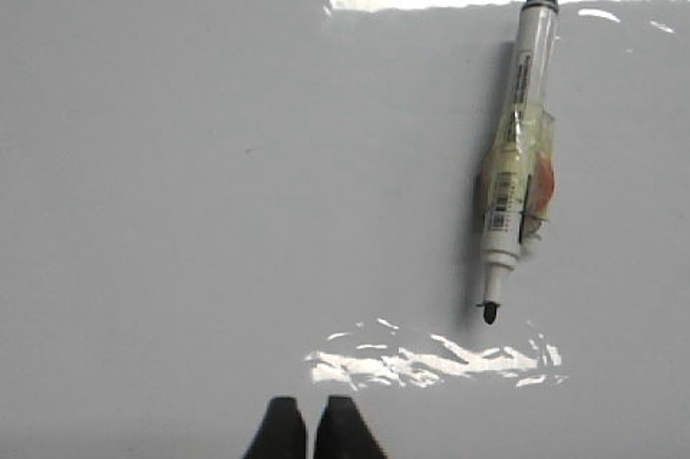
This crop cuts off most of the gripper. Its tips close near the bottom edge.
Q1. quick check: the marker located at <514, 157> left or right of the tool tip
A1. Right

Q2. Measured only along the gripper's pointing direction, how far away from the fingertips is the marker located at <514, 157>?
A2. 168 millimeters

